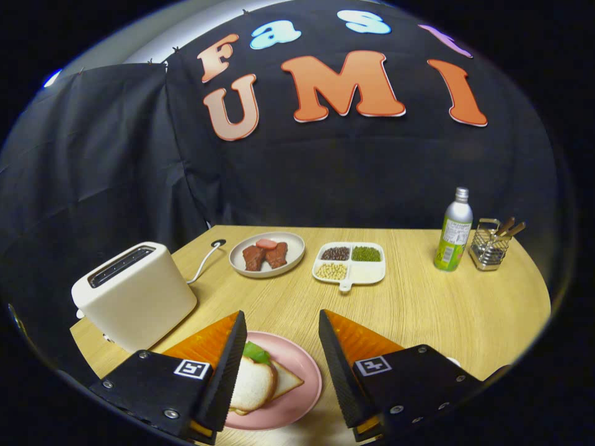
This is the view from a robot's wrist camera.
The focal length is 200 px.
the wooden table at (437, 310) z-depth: 26.6 cm
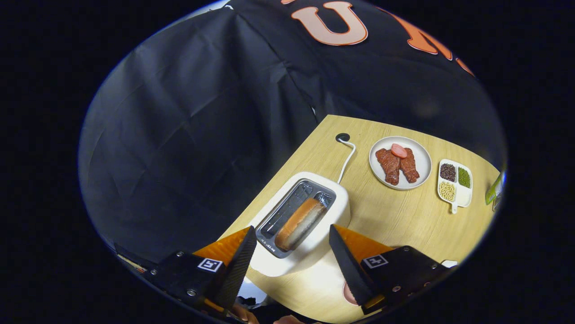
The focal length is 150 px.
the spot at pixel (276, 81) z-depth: 74.2 cm
